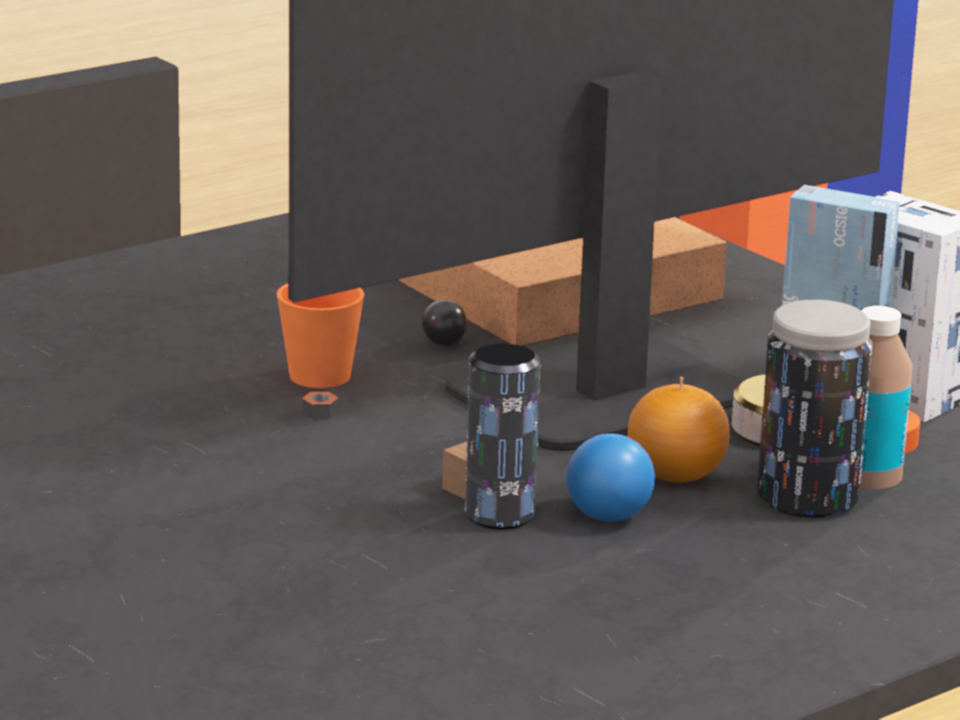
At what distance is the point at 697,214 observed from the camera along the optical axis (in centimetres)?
378.7

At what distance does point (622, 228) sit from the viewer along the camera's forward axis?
225.9 cm

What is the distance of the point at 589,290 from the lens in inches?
89.68

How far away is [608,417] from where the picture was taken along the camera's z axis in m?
2.273

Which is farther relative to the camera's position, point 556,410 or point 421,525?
point 556,410

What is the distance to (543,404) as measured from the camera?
7.528 feet

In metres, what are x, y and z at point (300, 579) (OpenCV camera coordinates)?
(-0.130, 0.159, 2.011)

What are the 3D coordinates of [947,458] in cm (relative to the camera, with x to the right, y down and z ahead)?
(37.8, 8.0, 224.0)

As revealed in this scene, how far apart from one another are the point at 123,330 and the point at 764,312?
1.905ft

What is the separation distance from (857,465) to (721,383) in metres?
0.244

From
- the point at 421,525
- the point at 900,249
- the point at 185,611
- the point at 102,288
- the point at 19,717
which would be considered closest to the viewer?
the point at 19,717

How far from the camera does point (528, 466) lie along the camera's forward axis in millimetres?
2081

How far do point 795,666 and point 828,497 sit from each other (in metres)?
0.239

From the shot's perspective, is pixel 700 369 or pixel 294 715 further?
pixel 700 369

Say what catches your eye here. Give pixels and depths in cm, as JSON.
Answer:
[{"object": "monitor", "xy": [566, 152], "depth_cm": 223.3}, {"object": "can", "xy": [502, 436], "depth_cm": 206.2}]

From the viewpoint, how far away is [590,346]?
229.3 centimetres

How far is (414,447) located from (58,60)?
164.90 inches

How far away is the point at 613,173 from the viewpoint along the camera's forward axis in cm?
223.4
